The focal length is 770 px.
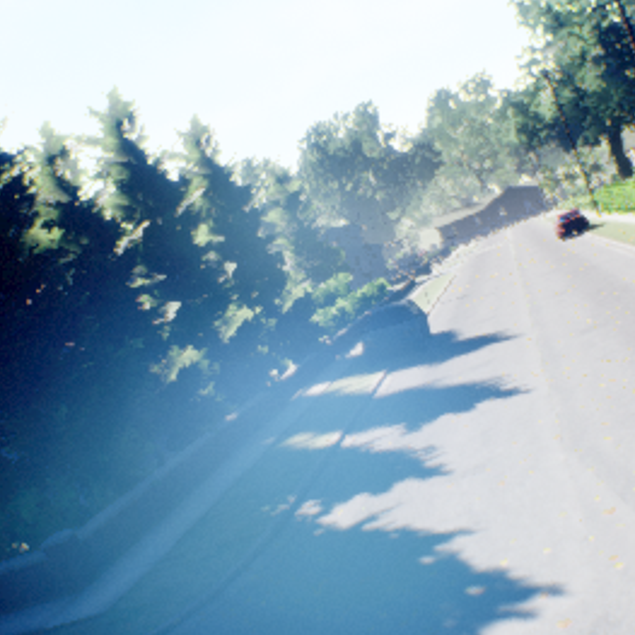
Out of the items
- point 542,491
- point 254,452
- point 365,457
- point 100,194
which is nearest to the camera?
point 542,491

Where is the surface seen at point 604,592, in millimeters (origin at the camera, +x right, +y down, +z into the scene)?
(2417, 2317, 6597)

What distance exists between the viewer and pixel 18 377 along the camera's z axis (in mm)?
14559

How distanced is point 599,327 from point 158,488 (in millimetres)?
10447

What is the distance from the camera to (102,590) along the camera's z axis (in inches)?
469

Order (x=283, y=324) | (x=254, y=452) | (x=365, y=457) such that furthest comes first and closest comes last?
(x=283, y=324) > (x=254, y=452) > (x=365, y=457)

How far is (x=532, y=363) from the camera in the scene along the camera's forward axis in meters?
16.7

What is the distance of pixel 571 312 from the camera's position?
21282 millimetres

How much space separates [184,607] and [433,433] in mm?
5895

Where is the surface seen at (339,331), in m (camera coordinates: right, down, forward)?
(0.94, 0.63, 34.26)

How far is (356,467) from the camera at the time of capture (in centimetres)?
1386

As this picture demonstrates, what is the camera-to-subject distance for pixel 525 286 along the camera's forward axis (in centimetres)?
3211

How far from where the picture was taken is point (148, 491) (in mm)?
15312

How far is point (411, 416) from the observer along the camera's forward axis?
16.1 m

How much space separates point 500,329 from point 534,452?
12527 mm

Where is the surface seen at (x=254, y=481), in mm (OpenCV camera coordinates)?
(-1240, 3213, 15222)

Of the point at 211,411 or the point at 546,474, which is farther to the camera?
the point at 211,411

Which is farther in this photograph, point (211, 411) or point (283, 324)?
point (283, 324)

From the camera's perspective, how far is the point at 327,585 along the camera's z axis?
354 inches

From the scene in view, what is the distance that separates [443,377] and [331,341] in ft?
42.5

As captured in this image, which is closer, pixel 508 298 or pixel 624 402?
pixel 624 402

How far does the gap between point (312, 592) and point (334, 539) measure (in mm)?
1572

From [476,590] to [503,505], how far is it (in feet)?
6.70
